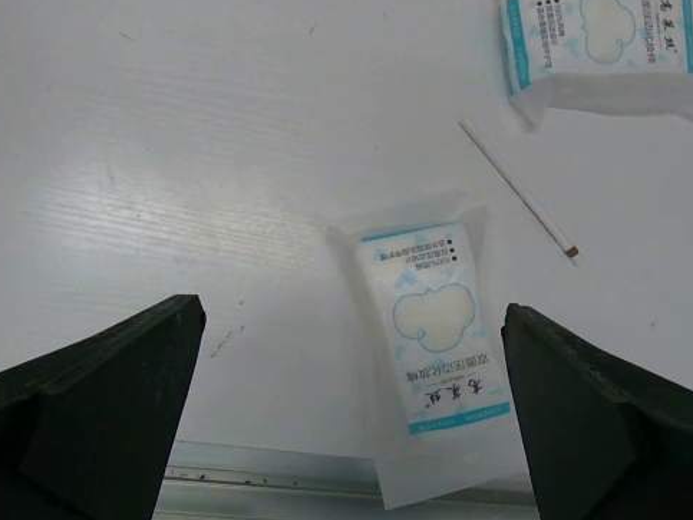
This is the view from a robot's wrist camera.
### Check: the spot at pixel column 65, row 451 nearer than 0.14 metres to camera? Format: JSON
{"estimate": true}

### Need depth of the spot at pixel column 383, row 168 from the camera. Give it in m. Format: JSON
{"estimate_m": 0.366}

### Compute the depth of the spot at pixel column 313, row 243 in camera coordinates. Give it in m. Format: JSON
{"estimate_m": 0.360}

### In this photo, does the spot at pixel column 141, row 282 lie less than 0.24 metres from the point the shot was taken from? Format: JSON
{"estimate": false}

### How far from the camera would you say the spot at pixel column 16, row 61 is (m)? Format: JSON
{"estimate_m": 0.346}

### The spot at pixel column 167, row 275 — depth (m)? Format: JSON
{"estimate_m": 0.351}

